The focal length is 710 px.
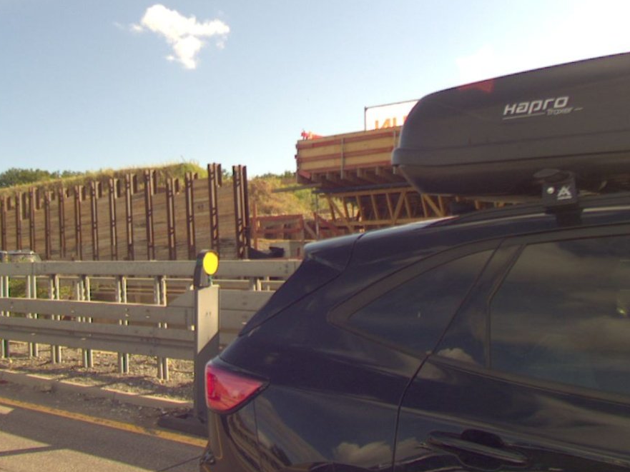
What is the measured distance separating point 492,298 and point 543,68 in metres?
0.70

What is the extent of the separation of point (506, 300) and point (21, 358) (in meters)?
8.56

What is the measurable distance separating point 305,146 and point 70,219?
1350 cm

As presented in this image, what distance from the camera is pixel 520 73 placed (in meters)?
2.32

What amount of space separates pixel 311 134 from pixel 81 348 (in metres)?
19.9

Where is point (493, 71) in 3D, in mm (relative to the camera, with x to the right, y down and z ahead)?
(547, -506, 2393)

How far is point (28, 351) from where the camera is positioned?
390 inches

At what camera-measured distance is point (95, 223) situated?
1255 inches

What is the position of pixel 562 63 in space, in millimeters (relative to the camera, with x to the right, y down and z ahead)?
(705, -491, 2240)

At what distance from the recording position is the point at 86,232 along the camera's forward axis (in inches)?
1261

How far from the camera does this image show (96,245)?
1251 inches

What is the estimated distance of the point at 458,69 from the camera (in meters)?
2.49

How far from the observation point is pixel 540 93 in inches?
89.4

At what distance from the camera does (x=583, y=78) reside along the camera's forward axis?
2.19 meters

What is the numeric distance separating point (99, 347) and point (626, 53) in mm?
6644

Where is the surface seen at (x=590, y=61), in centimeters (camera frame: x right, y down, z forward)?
(77, -49, 221)

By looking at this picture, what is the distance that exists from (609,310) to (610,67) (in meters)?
0.85

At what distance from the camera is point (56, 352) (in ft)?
28.6
